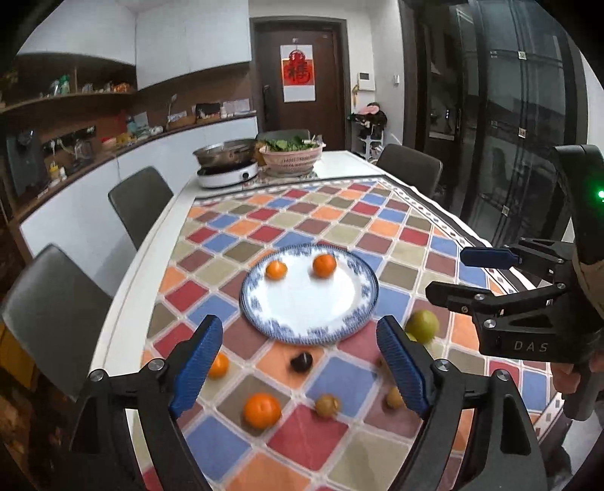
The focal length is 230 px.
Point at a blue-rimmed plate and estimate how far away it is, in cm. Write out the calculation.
Pixel: (298, 309)
Opposite edges: (241, 294), (377, 294)
Apparent size = 377 - 241 = 136 px
Real size ≈ 21.4 cm
Distance from the camera = focal length × real size / apparent size = 230 × 21.4 / 136 = 36.2 cm
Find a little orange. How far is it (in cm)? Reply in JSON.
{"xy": [261, 409], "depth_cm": 19.7}
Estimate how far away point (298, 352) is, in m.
0.287
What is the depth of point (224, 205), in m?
0.686
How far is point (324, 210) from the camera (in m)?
0.605
